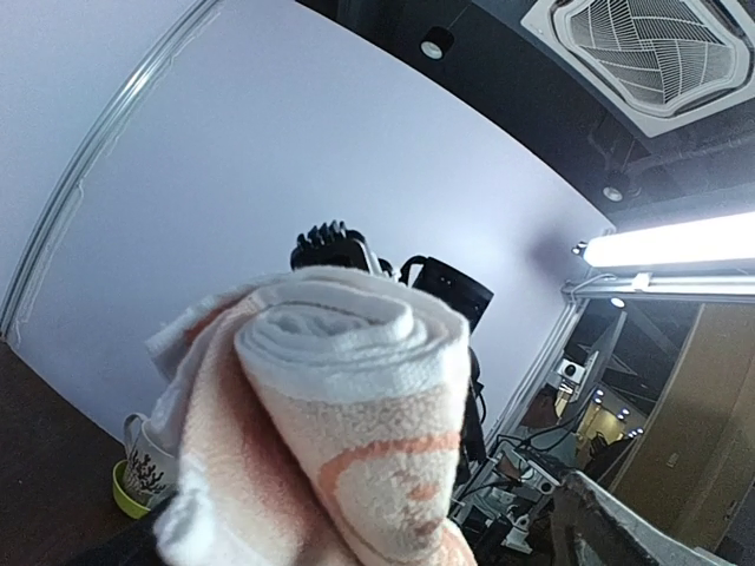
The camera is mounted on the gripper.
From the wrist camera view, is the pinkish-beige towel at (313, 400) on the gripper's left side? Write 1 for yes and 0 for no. 1
